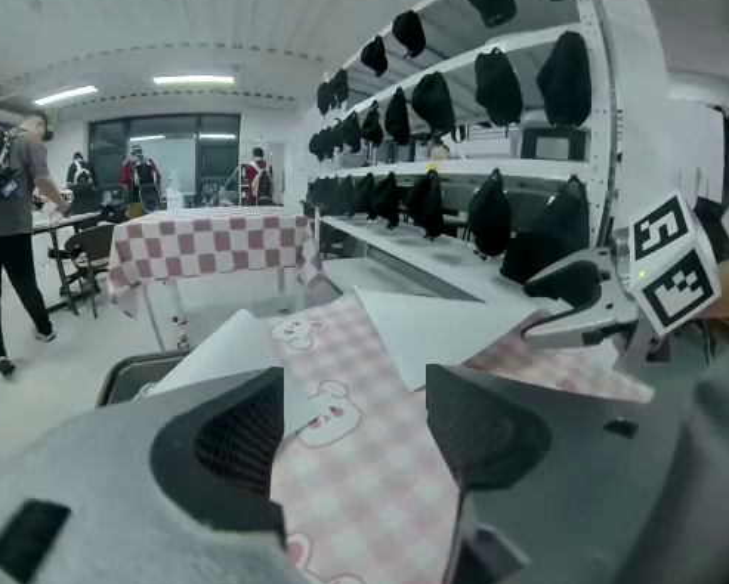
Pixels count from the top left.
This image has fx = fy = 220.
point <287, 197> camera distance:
391 cm.
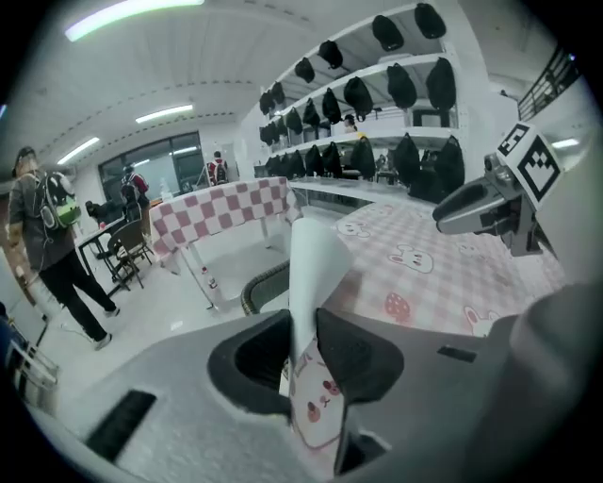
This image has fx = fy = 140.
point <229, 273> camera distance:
121 cm.
